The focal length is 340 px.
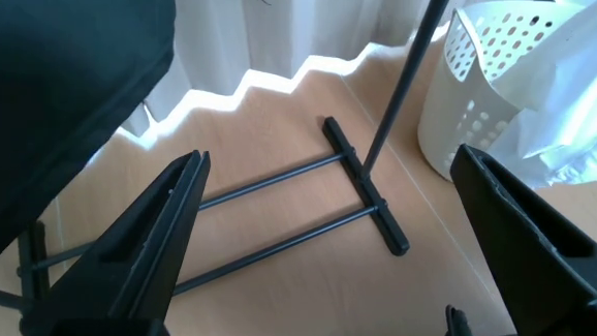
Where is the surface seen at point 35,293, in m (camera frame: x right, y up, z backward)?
(-0.539, -0.257, -0.695)

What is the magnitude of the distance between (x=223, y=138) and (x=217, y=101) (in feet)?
0.415

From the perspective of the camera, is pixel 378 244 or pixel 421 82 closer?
pixel 378 244

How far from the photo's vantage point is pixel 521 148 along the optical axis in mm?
572

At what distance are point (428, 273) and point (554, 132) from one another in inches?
15.42

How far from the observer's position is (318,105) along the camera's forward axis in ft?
3.293

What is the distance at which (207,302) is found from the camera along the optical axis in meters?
0.712

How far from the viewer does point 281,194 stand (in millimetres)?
850

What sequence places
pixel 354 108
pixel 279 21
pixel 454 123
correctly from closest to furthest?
pixel 454 123 < pixel 279 21 < pixel 354 108

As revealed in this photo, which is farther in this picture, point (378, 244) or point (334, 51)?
point (334, 51)

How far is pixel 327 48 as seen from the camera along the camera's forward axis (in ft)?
3.399

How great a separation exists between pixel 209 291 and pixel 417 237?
49.5cm

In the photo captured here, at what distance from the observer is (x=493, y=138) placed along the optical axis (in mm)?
658

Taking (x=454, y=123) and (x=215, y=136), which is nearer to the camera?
(x=454, y=123)

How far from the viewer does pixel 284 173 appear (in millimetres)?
861

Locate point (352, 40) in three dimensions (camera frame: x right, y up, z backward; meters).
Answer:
(0.161, 0.378, -1.012)

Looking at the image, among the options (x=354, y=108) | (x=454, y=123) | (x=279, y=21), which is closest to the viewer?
(x=454, y=123)

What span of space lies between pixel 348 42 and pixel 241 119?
39.5 cm

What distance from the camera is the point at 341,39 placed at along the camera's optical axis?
1.013m

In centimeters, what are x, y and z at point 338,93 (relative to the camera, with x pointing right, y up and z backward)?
(12.1, 22.6, -103.4)

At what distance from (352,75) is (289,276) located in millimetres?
651

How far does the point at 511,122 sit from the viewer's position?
0.591 metres

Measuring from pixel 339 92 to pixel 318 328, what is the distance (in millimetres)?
661
